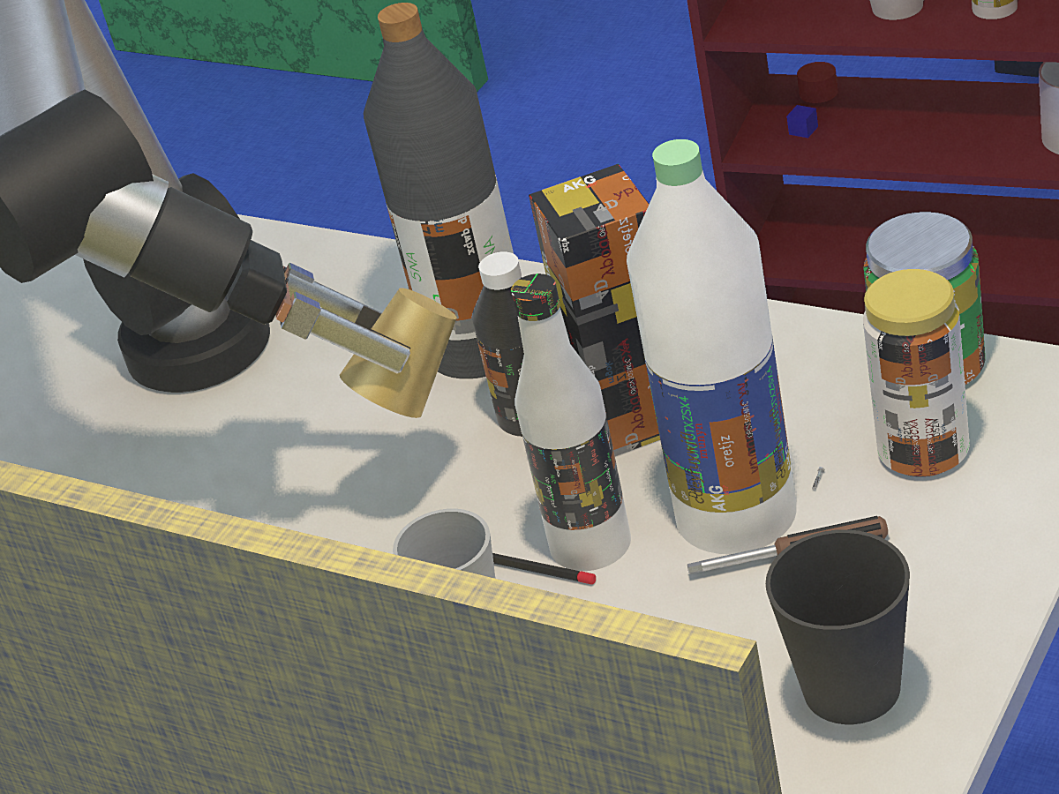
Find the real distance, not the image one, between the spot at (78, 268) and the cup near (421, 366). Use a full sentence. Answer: The Euclidean distance from the spot at (78, 268) to the cup near (421, 366) measures 57 cm.
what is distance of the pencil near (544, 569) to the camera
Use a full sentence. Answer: The range from the camera to the pencil near (544, 569) is 160 cm.
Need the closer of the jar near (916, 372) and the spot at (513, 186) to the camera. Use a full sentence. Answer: From the camera's viewpoint, the closer of the jar near (916, 372) and the spot at (513, 186) is the jar near (916, 372).
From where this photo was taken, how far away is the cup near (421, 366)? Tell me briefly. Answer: The cup near (421, 366) sits 159 cm from the camera.
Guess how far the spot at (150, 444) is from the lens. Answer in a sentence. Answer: The camera's distance to the spot at (150, 444) comes out to 181 cm.
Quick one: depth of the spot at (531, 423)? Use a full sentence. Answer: In this image, the depth of the spot at (531, 423) is roughly 152 cm.
